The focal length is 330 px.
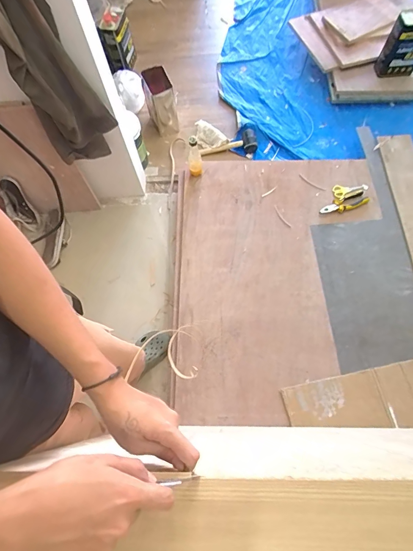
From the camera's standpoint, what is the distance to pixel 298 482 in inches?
13.33

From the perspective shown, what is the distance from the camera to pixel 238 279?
1213mm

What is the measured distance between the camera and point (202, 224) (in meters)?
1.314

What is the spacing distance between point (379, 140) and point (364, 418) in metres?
1.076

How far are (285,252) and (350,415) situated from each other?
0.584 meters

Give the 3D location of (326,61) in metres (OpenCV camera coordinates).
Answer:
(0.564, -1.008, 1.579)

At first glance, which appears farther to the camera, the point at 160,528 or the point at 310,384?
the point at 310,384

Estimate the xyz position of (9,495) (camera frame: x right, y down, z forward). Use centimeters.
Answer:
(-15.0, 16.7, 25.4)

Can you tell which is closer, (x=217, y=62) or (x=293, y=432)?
(x=293, y=432)

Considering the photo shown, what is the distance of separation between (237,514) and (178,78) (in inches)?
75.82

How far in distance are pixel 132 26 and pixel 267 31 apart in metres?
0.757

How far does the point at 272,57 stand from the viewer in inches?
67.51

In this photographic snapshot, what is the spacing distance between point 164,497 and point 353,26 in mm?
2035

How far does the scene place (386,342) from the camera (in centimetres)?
108.2

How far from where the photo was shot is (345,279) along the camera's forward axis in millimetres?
1187

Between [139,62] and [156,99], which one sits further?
[139,62]

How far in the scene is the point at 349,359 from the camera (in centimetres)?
111.5

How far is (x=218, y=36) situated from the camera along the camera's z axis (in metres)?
1.799

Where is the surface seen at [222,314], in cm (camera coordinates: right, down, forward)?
(5.8, 13.9, 118.4)

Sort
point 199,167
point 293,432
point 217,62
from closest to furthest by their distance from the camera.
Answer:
point 293,432, point 199,167, point 217,62

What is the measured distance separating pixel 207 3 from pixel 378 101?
1191 mm

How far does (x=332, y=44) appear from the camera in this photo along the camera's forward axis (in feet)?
5.020

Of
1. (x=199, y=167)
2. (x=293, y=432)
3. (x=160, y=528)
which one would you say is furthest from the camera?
(x=199, y=167)
